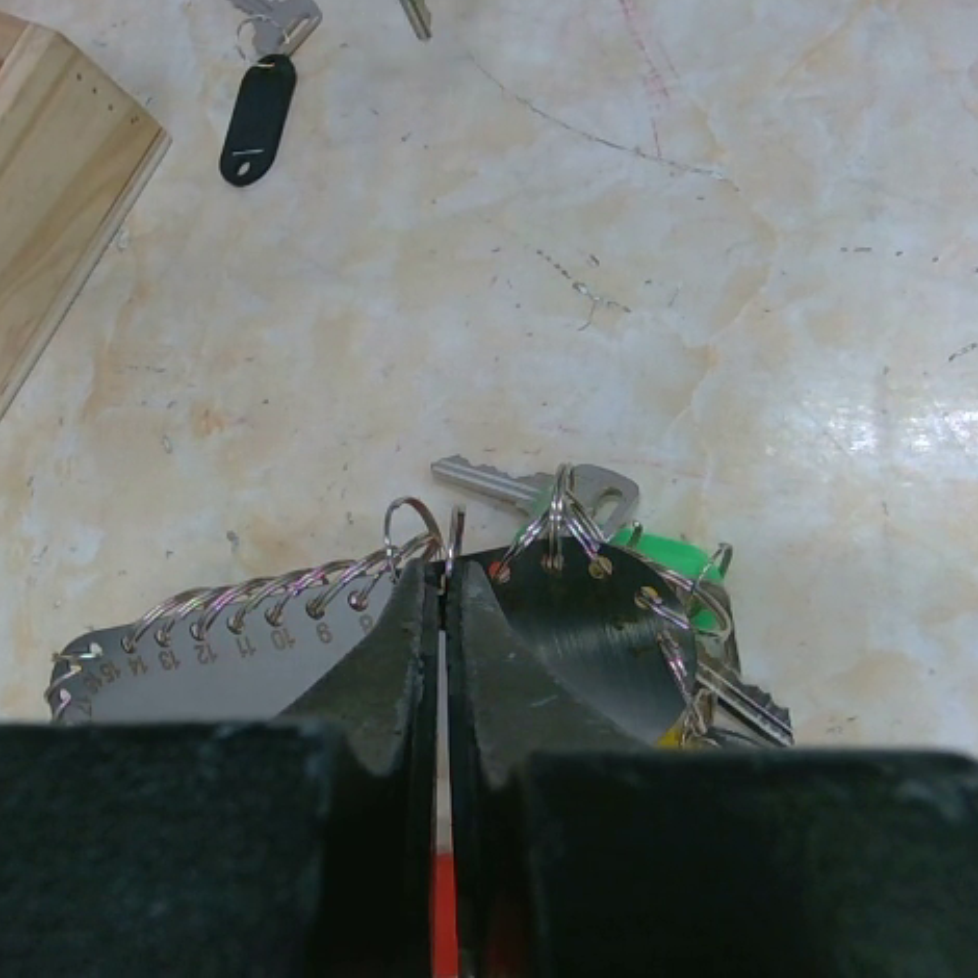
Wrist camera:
(1) Approach-axis distance from fingertips to the silver key at pixel 529,483, please. Answer in a sentence.
Solution: It's 4.5 cm.
(2) Hey, is the hand aimed at the silver key at pixel 529,483 to within about 2 cm? True or false?
Solution: false
